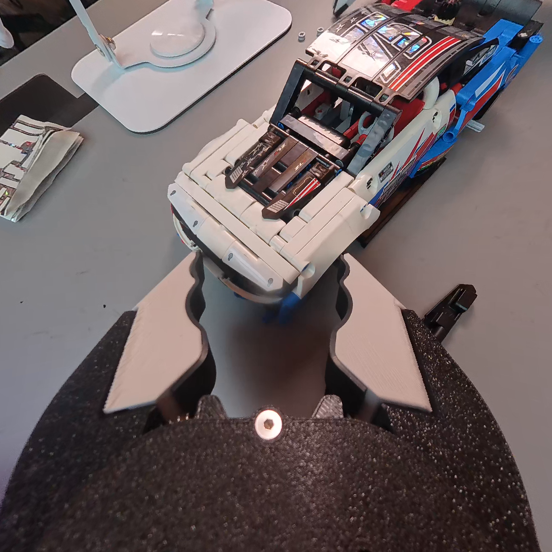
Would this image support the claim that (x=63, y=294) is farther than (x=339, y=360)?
Yes

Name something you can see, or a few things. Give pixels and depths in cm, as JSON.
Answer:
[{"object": "brick-built race car", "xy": [268, 215], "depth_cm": 12.7}, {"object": "folded paper booklet", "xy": [32, 167], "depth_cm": 20.8}]

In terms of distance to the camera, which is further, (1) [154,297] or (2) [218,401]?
(1) [154,297]

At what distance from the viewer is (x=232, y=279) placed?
0.14m

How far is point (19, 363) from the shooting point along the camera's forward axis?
0.17 metres

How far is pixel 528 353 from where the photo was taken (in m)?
0.14

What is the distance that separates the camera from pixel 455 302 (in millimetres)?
144

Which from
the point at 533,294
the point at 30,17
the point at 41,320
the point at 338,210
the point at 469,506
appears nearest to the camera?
the point at 469,506

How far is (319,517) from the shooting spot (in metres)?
0.04

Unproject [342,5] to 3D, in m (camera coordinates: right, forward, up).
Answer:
(0.068, 0.237, 0.277)

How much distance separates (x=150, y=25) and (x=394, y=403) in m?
0.44

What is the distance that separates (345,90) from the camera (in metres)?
0.13

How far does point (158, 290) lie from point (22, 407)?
158 mm

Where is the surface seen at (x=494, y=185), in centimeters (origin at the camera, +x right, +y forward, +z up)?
(16.4, 17.3, 6.8)

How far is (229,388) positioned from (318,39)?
22.1 cm

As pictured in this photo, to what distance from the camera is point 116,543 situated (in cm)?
3.7

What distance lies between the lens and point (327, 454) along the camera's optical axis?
47 mm

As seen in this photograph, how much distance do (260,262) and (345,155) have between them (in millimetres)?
78
